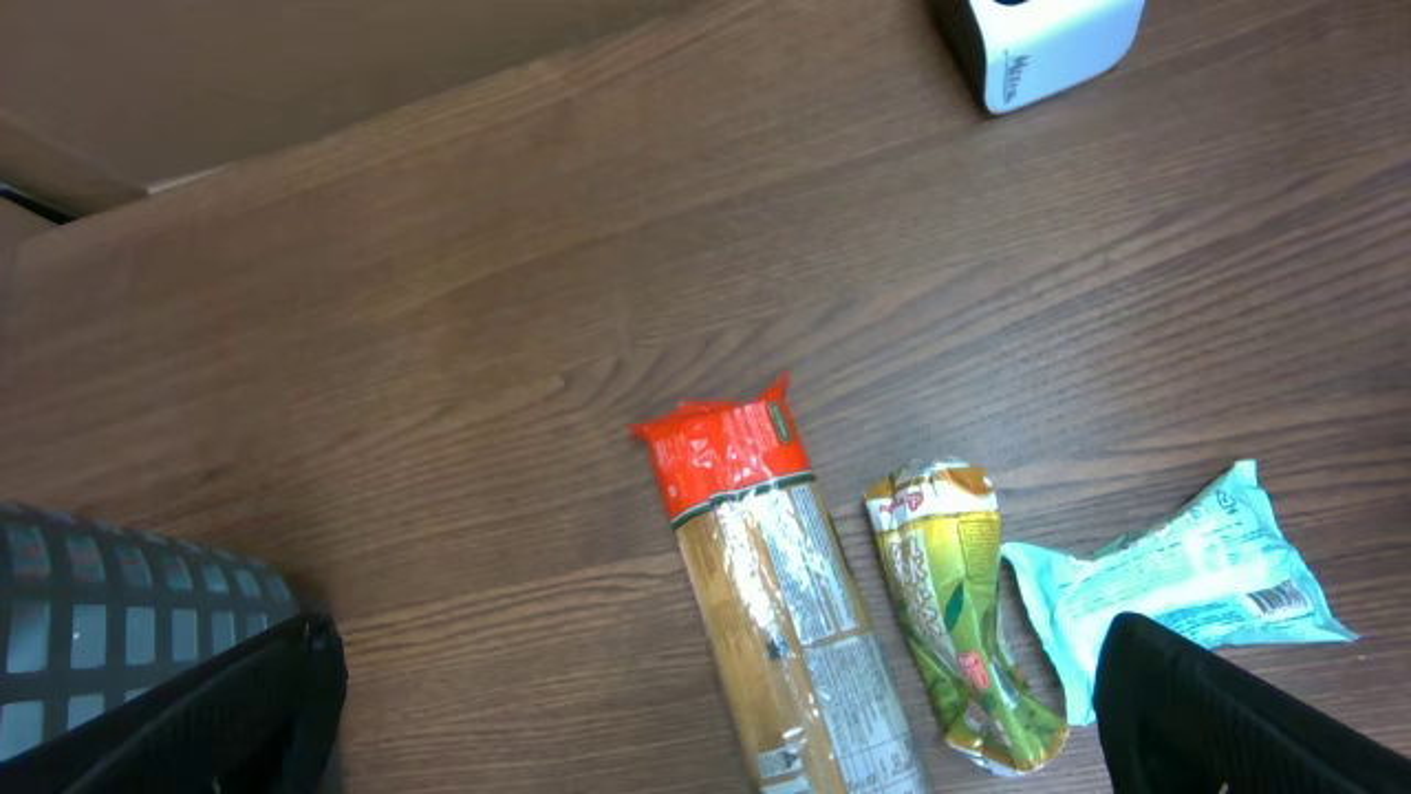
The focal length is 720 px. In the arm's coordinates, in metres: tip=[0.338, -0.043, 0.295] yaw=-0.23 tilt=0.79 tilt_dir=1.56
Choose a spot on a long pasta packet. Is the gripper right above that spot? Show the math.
Long pasta packet: at (810, 693)
Spot straight below the gripper: (823, 636)
Error right in the image ≈ -0.006 m
Error up in the image ≈ -0.025 m
Image right, in the arm's axes = (cos(yaw), sin(yaw)) = (cos(-0.23), sin(-0.23)) = (0.974, -0.228)
Image up, in the arm's axes = (-sin(yaw), cos(yaw)) = (0.228, 0.974)
Move = error right × image right + error up × image up = -0.006 × (0.974, -0.228) + (-0.025) × (0.228, 0.974) = (-0.012, -0.023) m
Target = tip + move = (0.338, -0.043) + (-0.012, -0.023) = (0.326, -0.066) m
Distance to move = √((-0.012)² + (-0.023)²) = 0.026 m
Lined up (within 0.02 m)? 0.026 ≥ 0.02, so no
